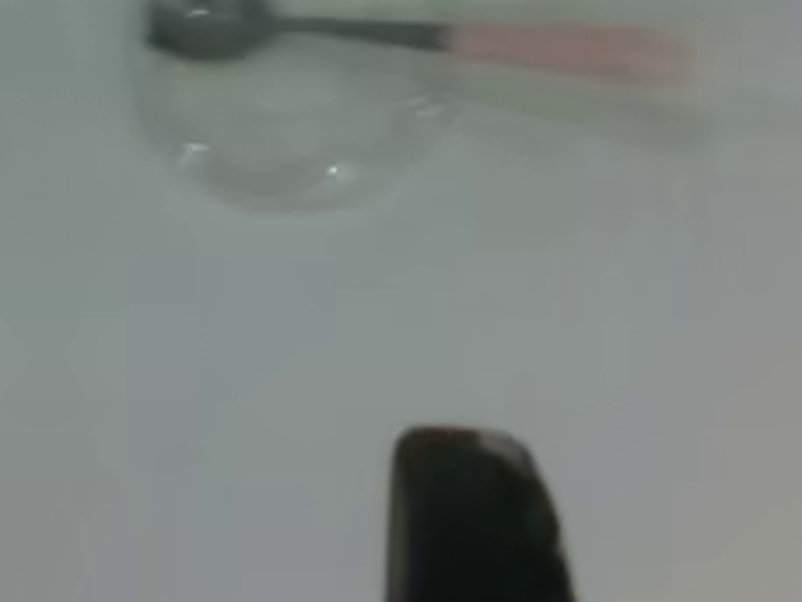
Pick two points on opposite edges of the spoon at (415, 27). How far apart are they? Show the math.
Real size ≈ 13.3 cm
Opposite edges: (149, 12), (680, 42)
Size in pixels = √((680 − 149)² + (42 − 12)²) = 532 px
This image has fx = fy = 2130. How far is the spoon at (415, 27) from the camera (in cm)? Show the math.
Depth = focal length × real size ÷ size in pixels = 2130 × 13.3 ÷ 532 = 53.2 cm
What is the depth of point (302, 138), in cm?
53.2
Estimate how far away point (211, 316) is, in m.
0.52
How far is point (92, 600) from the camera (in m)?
0.50
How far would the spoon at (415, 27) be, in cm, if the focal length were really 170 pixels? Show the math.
Depth = focal length × real size ÷ size in pixels = 170 × 13.3 ÷ 532 = 4.2 cm
